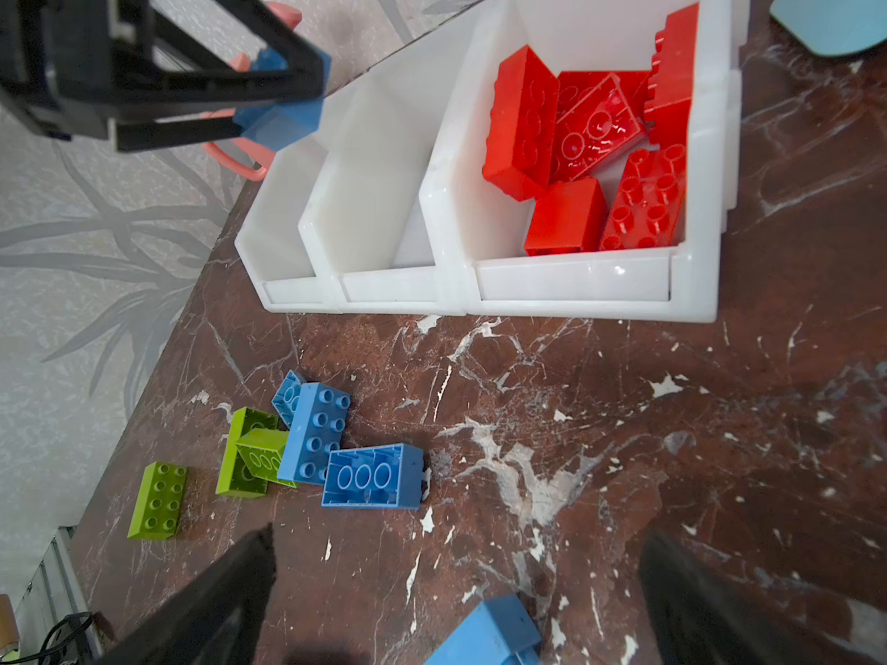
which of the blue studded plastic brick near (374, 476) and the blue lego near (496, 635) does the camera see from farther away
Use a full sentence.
Of the blue studded plastic brick near (374, 476) and the blue lego near (496, 635), the one sitting further away is the blue studded plastic brick.
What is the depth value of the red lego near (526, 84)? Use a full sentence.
The camera is separated from the red lego near (526, 84) by 19.3 centimeters.
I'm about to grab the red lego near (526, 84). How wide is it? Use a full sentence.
Side to side, the width of the red lego near (526, 84) is about 3.5 centimeters.
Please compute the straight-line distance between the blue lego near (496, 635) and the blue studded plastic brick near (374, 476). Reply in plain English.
Straight-line distance, the blue lego near (496, 635) to the blue studded plastic brick near (374, 476): 10.3 centimeters.
